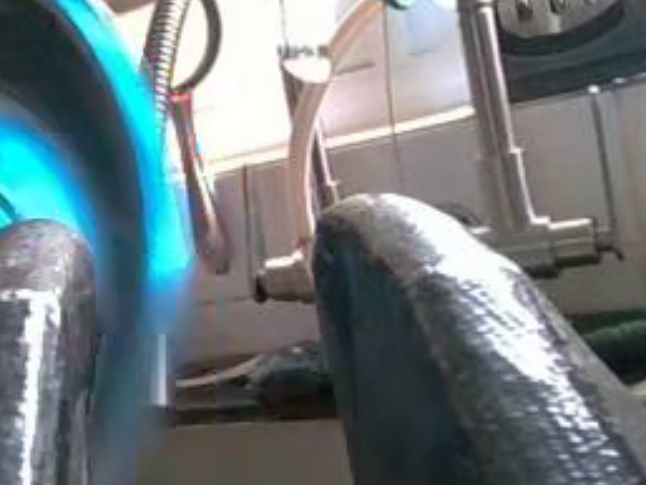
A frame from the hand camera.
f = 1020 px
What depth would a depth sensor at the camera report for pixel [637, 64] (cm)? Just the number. 50.8
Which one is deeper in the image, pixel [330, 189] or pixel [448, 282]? pixel [330, 189]
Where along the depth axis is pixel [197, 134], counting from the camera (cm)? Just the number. 61.9
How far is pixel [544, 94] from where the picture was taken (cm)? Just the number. 52.5
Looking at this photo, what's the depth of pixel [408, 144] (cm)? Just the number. 56.3
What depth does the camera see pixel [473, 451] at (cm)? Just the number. 6.4
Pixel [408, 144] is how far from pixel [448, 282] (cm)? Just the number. 49.3
